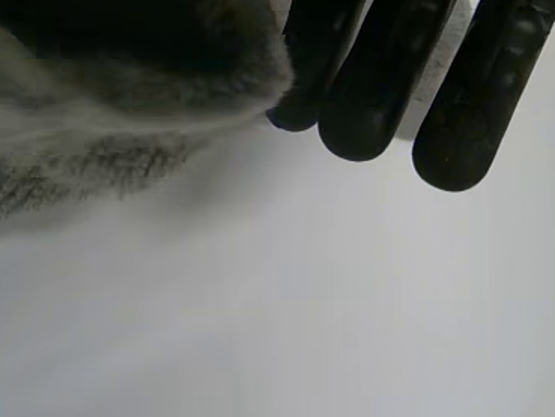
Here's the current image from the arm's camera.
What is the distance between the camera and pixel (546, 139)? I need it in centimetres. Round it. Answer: Looks like 44 cm.
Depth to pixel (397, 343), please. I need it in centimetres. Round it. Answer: Somewhere near 31 cm.
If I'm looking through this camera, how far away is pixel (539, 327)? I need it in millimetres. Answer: Looks like 418 mm.
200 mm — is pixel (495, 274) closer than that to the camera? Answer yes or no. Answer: no
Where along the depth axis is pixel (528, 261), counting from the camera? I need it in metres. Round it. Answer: Roughly 0.41 m.
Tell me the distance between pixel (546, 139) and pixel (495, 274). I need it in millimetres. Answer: Approximately 126 mm.
